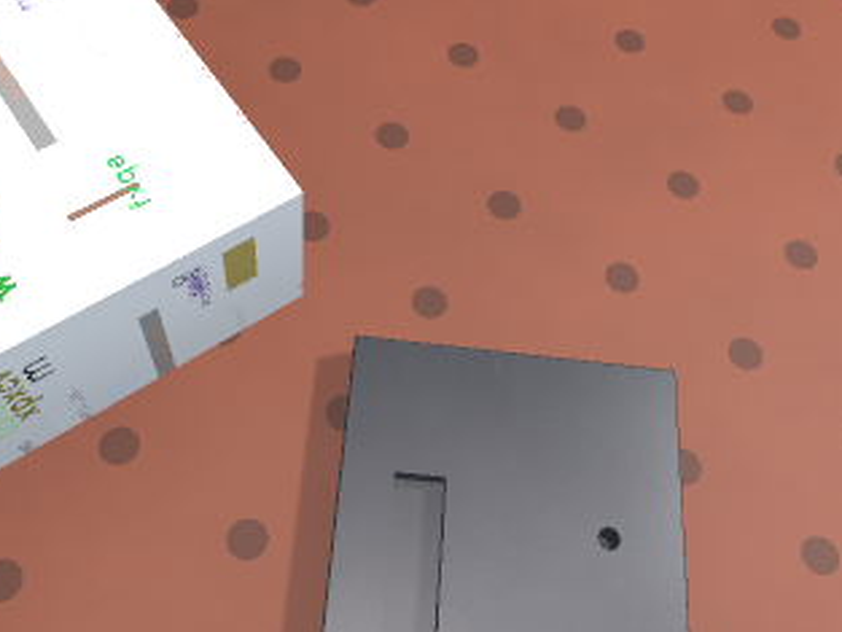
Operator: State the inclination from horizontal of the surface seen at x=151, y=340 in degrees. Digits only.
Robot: 90
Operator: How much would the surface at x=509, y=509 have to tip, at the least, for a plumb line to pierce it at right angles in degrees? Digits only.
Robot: 0
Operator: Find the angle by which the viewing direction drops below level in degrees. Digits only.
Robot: 63
